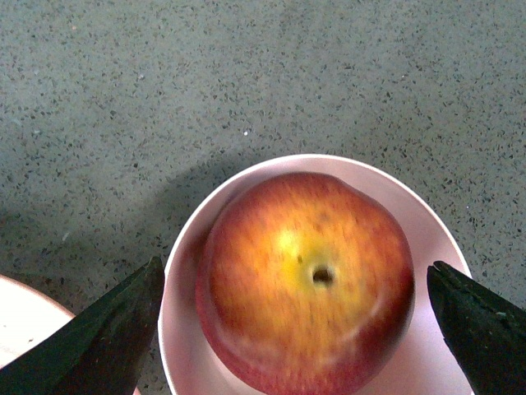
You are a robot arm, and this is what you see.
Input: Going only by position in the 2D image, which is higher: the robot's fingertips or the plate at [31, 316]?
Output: The robot's fingertips.
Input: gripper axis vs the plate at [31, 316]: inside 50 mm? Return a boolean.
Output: False
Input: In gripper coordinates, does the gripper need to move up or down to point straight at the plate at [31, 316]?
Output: Down.
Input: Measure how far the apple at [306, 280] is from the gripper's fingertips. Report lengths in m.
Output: Approximately 0.013 m.
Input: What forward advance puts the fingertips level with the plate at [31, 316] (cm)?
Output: Approximately 0.9 cm.
